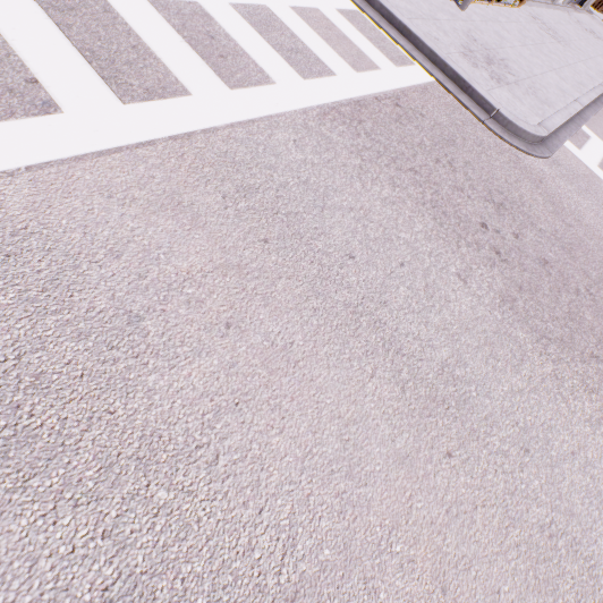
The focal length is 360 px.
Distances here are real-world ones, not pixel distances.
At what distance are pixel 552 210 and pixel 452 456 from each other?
5.57 metres

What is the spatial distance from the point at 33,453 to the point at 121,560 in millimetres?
771

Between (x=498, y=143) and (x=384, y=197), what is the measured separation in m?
4.17

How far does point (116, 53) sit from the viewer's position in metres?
3.96

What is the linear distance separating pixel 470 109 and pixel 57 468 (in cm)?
861

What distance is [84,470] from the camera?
7.25ft

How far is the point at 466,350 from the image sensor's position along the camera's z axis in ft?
12.7

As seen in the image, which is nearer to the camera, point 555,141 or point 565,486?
point 565,486

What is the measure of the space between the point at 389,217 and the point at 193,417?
3248 mm

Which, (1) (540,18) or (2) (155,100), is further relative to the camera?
(1) (540,18)

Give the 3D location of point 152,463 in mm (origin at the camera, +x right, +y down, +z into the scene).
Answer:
(-922, 994, 2354)

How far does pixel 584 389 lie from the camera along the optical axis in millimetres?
4347

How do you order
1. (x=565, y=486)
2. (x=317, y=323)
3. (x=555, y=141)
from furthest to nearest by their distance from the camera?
(x=555, y=141)
(x=565, y=486)
(x=317, y=323)

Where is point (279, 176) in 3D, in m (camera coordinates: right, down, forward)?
(-0.24, -1.44, 4.05)

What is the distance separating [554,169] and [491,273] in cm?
479

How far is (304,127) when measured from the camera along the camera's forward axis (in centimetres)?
469

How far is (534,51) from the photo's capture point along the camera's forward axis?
11444 millimetres

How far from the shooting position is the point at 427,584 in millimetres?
2649

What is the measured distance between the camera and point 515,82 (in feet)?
28.6

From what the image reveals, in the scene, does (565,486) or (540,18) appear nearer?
(565,486)

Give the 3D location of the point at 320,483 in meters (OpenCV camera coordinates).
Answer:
(0.14, 1.29, 2.68)

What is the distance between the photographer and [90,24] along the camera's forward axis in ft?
13.2

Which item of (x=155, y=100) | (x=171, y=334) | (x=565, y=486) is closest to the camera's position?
(x=171, y=334)
